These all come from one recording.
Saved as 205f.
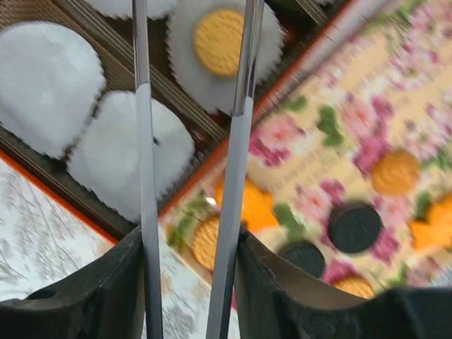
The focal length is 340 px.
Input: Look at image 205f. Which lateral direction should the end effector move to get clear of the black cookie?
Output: left
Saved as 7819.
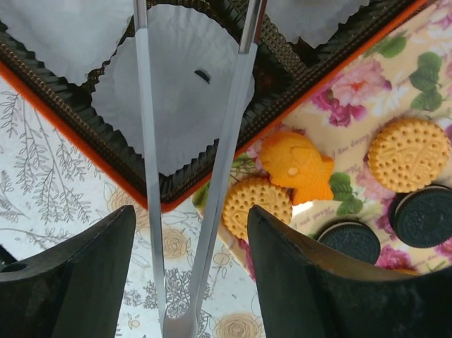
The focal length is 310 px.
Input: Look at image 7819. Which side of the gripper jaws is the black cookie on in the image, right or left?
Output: right
